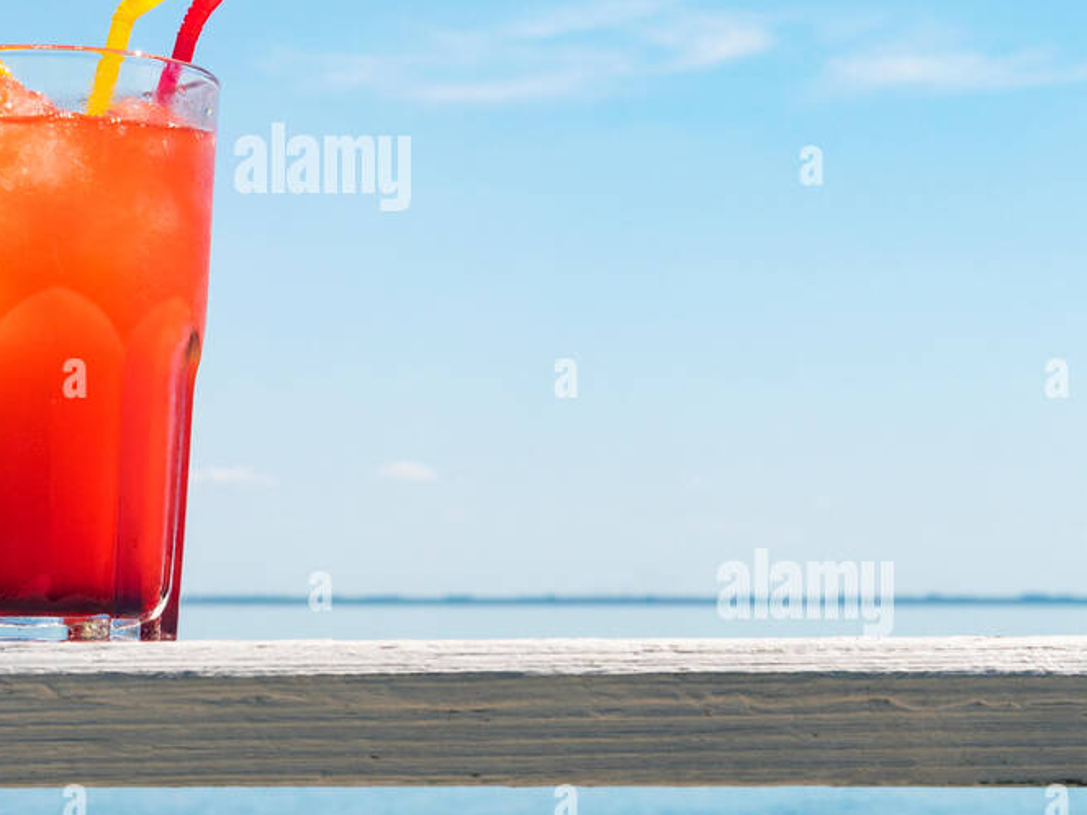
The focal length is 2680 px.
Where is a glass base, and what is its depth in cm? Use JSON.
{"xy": [15, 629], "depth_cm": 61.1}
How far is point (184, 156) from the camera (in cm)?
68.4
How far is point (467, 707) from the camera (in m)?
0.513
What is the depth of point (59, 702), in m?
0.514
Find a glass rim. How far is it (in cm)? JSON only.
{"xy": [27, 48], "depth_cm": 65.0}
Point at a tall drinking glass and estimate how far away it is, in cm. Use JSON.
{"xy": [25, 334], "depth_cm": 66.2}
